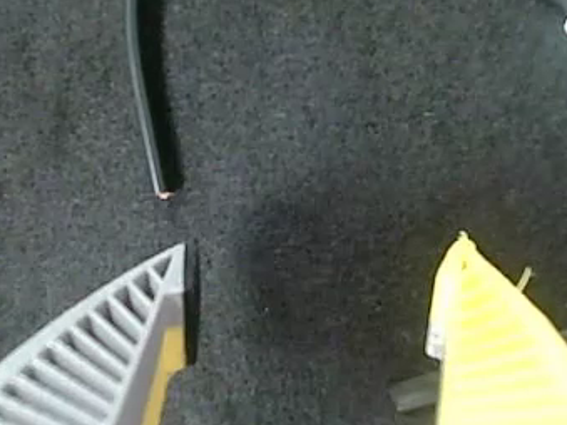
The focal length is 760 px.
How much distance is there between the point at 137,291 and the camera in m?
0.110

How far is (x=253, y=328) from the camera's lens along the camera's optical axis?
136mm

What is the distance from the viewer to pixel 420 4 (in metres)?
0.125

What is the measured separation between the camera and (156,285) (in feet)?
0.369

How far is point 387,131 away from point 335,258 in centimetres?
2.3

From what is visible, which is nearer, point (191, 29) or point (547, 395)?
point (547, 395)

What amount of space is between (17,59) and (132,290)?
2.33 inches

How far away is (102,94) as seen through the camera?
138 mm

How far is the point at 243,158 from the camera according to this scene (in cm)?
13.4

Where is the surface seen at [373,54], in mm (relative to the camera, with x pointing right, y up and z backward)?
(15, 27, -127)

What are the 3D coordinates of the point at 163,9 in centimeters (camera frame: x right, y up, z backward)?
(-2.2, 3.7, -13.5)

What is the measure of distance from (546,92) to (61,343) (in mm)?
82

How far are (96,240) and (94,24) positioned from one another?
0.040 m

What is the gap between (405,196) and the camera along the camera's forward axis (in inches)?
5.05

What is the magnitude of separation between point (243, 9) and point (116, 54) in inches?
1.00

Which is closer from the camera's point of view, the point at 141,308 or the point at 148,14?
the point at 141,308

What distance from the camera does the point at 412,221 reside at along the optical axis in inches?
5.06

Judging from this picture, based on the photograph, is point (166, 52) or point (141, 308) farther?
point (166, 52)

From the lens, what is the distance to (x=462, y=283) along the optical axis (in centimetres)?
11.5

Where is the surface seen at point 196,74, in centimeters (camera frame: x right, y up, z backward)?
(-1.6, 2.5, -13.4)

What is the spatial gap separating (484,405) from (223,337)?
0.055m
